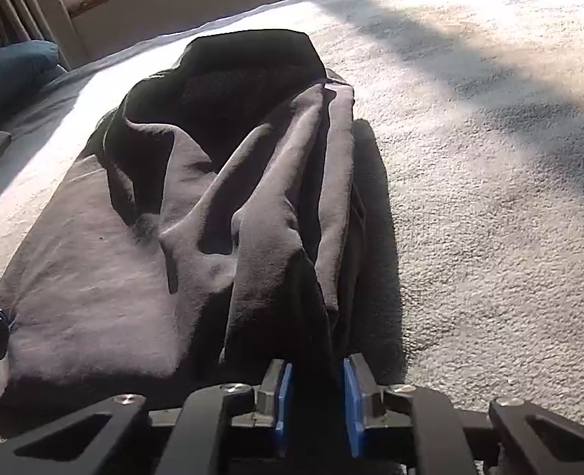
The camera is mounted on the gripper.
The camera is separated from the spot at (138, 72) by 78 centimeters.
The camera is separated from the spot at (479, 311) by 19 centimeters.
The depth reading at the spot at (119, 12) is 163 centimeters.
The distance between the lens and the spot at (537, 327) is 17 centimeters.
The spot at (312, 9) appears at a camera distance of 74 centimeters.
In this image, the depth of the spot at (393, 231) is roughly 24 centimeters.
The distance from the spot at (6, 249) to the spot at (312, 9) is 59 centimeters.
